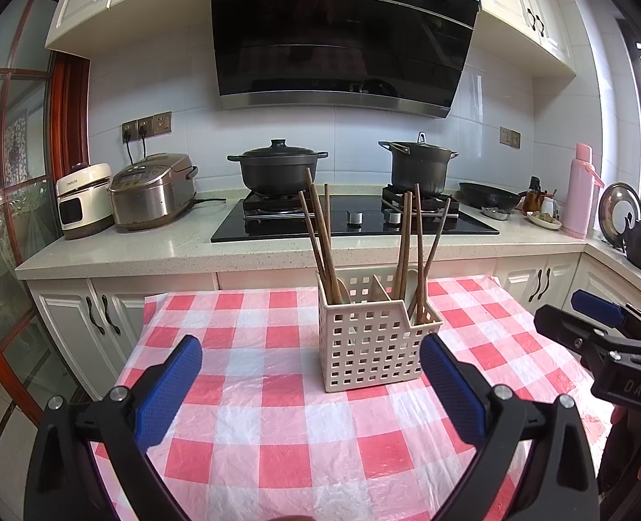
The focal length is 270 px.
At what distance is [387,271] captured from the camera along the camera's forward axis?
34.4cm

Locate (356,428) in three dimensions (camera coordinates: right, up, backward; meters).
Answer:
(0.045, -0.201, -0.272)

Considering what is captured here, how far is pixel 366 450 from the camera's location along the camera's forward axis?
0.794 ft

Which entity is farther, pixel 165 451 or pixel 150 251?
pixel 150 251

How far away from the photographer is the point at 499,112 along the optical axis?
0.989 m

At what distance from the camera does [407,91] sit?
2.707ft

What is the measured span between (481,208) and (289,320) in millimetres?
918

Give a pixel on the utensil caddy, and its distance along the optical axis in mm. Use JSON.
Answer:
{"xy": [366, 346], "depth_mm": 291}

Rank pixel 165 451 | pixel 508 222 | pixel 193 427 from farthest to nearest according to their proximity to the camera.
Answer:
pixel 508 222 > pixel 193 427 > pixel 165 451

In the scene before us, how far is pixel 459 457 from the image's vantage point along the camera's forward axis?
21.3cm

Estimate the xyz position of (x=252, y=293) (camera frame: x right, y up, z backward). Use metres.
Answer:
(-0.147, -0.070, -0.558)

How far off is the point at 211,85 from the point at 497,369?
1.230 meters

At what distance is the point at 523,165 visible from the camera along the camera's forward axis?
3.669 feet

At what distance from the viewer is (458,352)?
0.379 metres

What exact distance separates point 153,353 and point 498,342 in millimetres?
608

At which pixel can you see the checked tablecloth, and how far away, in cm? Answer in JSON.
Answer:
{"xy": [269, 432], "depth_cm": 26.4}

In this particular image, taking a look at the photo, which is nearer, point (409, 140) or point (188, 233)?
point (188, 233)

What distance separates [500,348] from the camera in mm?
375

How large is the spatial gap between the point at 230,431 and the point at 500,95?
165.9 cm
